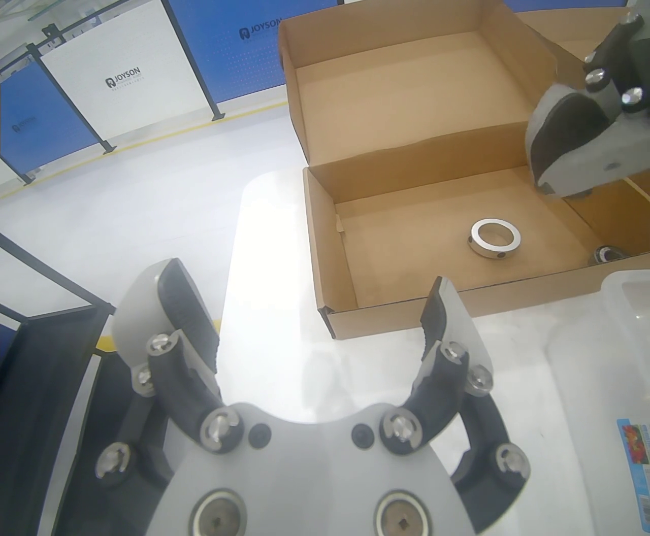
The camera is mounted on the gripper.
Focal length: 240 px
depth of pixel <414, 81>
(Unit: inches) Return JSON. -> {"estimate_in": 13.2}
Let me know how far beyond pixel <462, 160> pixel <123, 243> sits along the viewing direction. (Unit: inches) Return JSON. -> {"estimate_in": 52.7}
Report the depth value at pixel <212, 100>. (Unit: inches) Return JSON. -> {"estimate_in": 100.5}
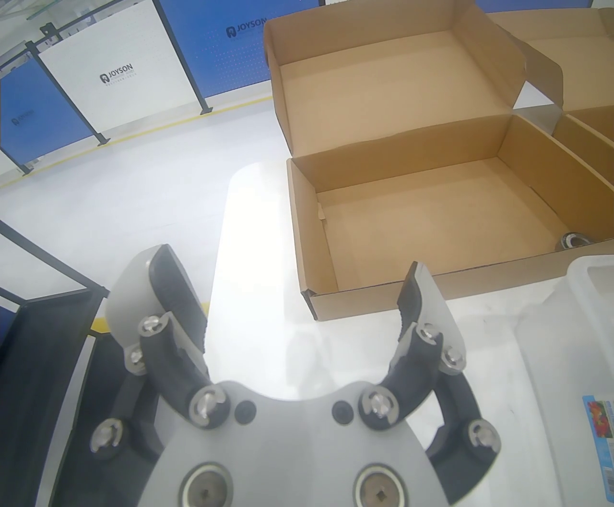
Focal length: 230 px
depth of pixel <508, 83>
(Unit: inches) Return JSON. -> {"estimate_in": 10.9}
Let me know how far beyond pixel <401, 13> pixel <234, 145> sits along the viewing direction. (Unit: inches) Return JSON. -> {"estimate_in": 68.5}
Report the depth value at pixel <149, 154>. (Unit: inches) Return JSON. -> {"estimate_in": 91.6}
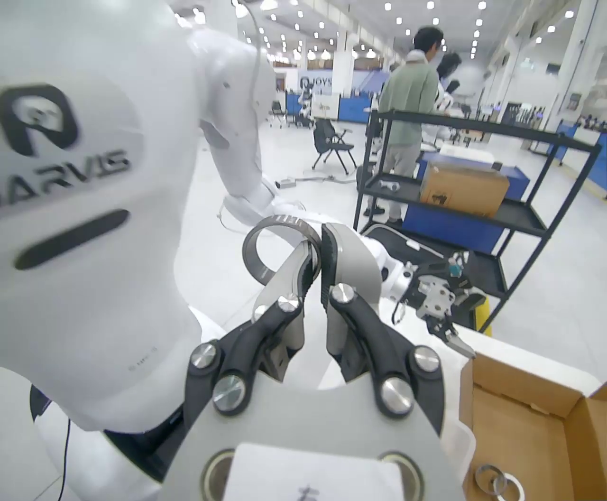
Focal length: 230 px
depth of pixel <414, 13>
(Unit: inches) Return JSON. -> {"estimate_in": 189.8}
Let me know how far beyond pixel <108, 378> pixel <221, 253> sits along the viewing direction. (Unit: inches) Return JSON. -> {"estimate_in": 62.9}
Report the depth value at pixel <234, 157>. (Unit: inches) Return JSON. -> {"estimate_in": 15.4}
